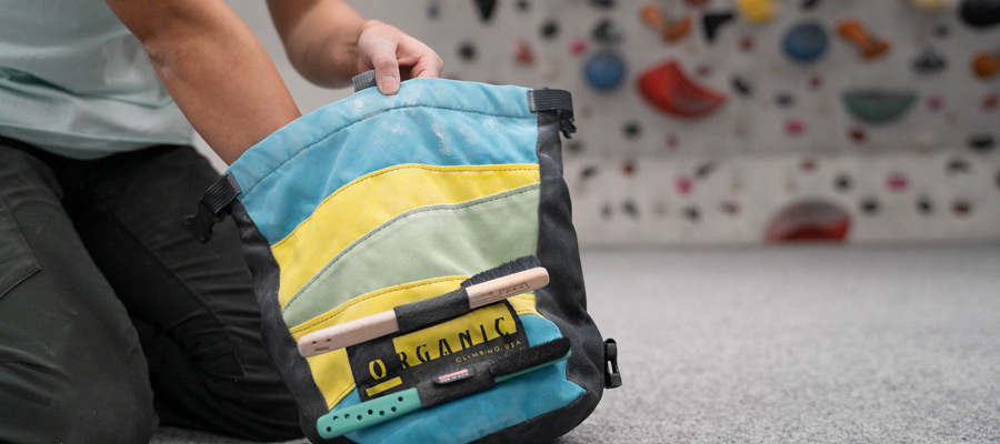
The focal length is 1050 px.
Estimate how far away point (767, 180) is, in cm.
319.0
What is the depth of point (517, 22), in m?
3.28
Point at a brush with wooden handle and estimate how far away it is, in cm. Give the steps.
Location: (432, 308)
Edge pixels: (299, 352), (546, 270)
Size in pixels = √((546 - 299)² + (352 - 270)²) = 260 px
Real size ≈ 20.1 cm
Distance = focal length × real size / size in pixels = 1050 × 20.1 / 260 = 81.2 cm
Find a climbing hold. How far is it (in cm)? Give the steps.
Location: (678, 92)
Edge pixels: (639, 77), (718, 108)
Size in pixels = √((718 - 639)² + (108 - 77)²) = 85 px
Real size ≈ 25.9 cm
Distance = focal length × real size / size in pixels = 1050 × 25.9 / 85 = 319.9 cm
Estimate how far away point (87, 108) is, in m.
1.16
